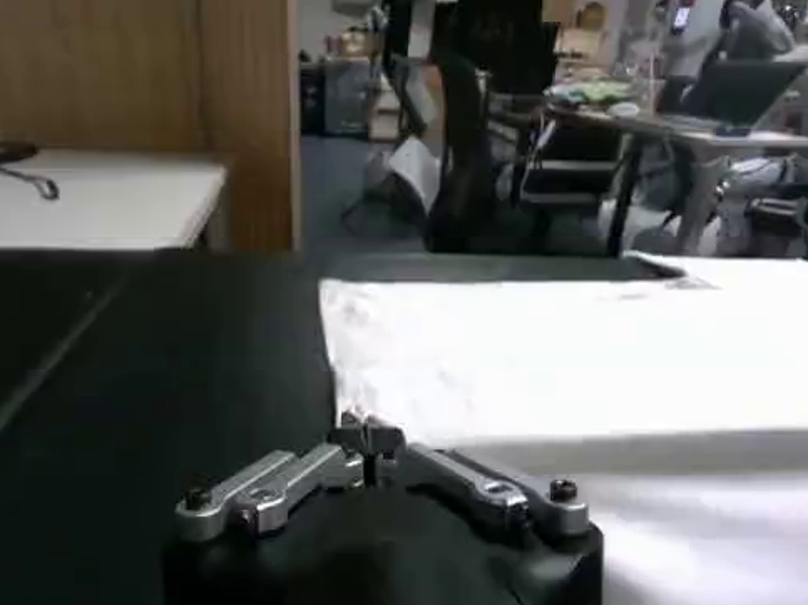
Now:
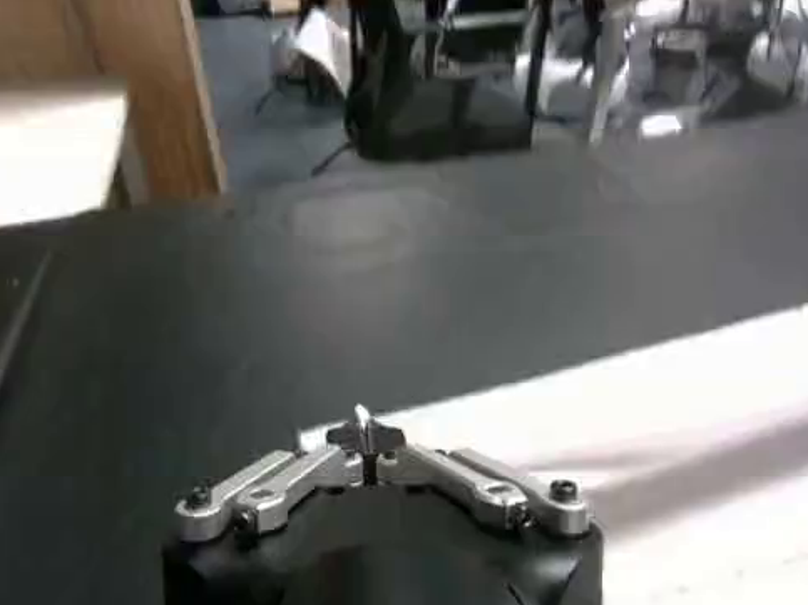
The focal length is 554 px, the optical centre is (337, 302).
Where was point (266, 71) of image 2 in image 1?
[358, 184]
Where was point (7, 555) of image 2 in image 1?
[5, 525]
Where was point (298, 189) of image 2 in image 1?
[369, 259]
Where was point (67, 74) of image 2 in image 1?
[181, 150]
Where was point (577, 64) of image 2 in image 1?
[665, 213]
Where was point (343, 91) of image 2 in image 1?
[427, 210]
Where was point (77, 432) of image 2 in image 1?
[106, 427]
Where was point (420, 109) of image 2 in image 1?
[501, 229]
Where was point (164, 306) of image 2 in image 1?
[219, 334]
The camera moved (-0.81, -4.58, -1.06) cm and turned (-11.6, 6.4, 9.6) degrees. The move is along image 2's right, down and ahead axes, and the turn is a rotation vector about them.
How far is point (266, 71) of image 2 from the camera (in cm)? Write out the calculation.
In image 1: (358, 184)
Lens distortion: small
With the camera's turn undone = (358, 184) rotated by (11.6, -6.4, -9.6) degrees = (264, 63)
Disparity in y = 63 - 71 = -8 px, too small to triangulate
Estimated depth ≈ 395.9 cm
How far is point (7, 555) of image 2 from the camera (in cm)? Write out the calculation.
In image 1: (5, 525)
Lens distortion: small
With the camera's turn undone = (5, 525) rotated by (11.6, -6.4, -9.6) degrees = (-24, 470)
Disparity in y = 470 - 555 = -85 px
Pixels from centre = 470 - 302 = 168 px
Depth = (focal length × move down - pixels from centre × move ahead) / disparity = (554 × (-4.58) - 168 × (-1.06)) / (-85) = (-2537.32 - (-178.08)) / (-85) = -2359.24 / (-85) = 27.8 cm
